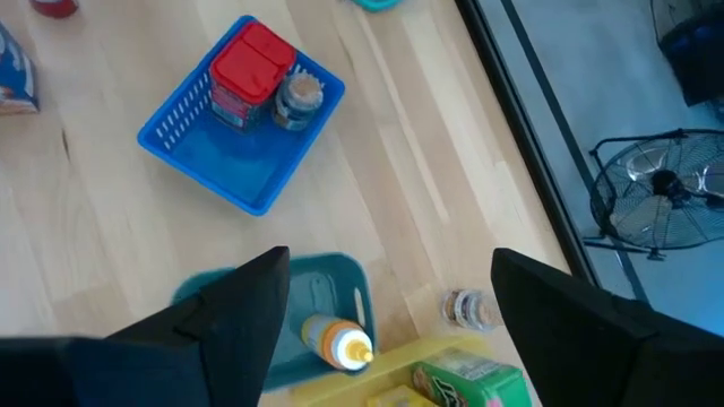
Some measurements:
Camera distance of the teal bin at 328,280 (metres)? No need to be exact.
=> 0.36 metres
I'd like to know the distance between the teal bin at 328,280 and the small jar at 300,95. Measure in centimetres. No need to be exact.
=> 18 centimetres
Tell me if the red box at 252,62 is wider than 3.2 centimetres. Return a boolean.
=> true
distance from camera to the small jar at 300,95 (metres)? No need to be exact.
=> 0.33 metres
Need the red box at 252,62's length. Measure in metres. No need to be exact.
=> 0.09 metres
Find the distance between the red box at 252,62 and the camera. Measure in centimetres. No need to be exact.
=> 29 centimetres
